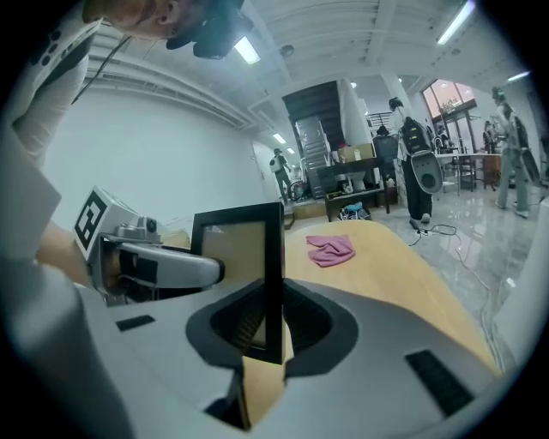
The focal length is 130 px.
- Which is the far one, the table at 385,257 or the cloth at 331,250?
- The cloth
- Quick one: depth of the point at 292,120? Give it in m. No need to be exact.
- 2.8 metres
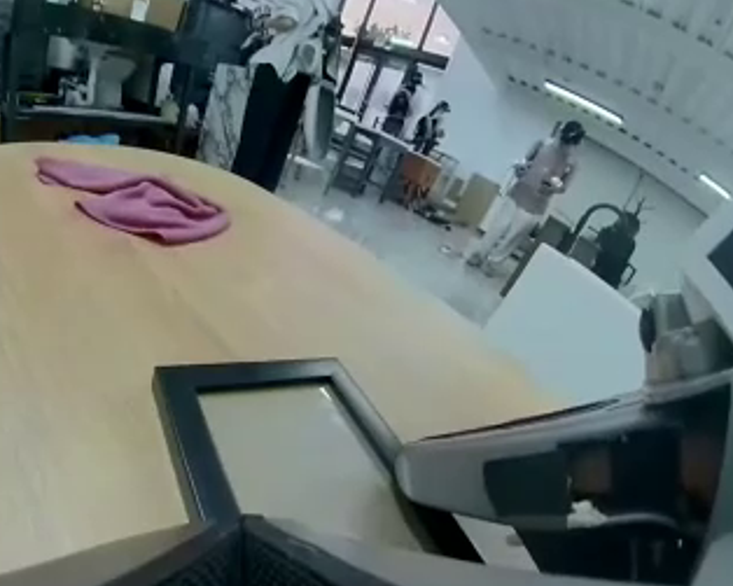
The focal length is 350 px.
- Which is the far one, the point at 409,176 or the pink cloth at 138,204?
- The point at 409,176
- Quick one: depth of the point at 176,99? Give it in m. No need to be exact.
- 2.1 metres
